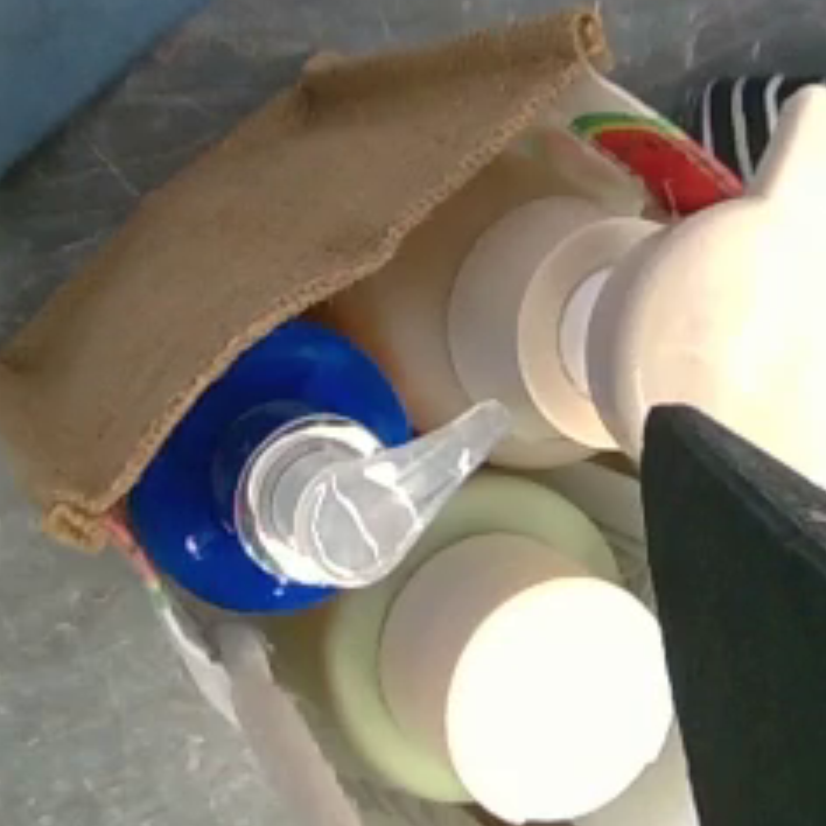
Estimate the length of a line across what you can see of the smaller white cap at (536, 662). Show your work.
True size ≈ 4.3 cm
Endpoints: (450, 754), (611, 584)
Size in the image = √((611 − 450)² + (754 − 584)²) = 234 px
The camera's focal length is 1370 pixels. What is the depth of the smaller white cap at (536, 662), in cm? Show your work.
Depth = focal length × true size ÷ size in the image = 1370 × 4.3 ÷ 234 = 25.2 cm
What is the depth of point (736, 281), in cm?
20.2
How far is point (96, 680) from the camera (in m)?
0.383
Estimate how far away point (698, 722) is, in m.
0.124
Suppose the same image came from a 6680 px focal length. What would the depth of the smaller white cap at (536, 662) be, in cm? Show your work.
Depth = focal length × true size ÷ size in the image = 6680 × 4.3 ÷ 234 = 122.8 cm
